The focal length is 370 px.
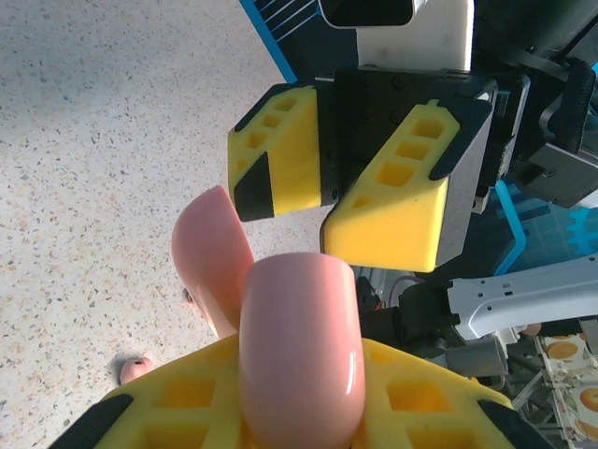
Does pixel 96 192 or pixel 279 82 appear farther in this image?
pixel 279 82

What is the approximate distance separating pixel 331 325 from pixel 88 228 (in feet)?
0.850

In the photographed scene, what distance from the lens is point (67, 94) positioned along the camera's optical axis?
28.0cm

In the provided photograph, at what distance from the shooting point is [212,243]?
0.295 ft

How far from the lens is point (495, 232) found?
72.7 centimetres

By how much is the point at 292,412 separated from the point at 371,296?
1.863 ft

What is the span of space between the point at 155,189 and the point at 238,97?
212mm

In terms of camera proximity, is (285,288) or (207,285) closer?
(285,288)

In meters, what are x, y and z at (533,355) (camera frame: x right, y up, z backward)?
(2.341, -1.318, -3.598)

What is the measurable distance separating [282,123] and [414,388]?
112 millimetres

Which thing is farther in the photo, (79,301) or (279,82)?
(279,82)

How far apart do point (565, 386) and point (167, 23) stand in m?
4.106

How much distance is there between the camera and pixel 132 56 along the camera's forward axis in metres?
0.346

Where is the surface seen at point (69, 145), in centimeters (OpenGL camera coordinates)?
(-17.1, 5.8, -26.9)

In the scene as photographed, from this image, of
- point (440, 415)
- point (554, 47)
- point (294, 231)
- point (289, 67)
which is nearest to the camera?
point (440, 415)

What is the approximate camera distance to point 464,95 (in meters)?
0.126

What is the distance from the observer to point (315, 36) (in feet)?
2.043

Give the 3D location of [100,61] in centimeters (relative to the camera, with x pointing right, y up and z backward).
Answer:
(-17.4, 14.2, -31.5)

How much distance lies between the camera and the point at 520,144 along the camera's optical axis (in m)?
0.217

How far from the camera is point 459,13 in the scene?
5.44 inches

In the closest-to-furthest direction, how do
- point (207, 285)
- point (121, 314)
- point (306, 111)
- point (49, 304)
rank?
point (207, 285)
point (306, 111)
point (49, 304)
point (121, 314)

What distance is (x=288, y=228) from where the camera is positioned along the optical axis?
1.561ft

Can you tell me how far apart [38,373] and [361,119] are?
231 millimetres
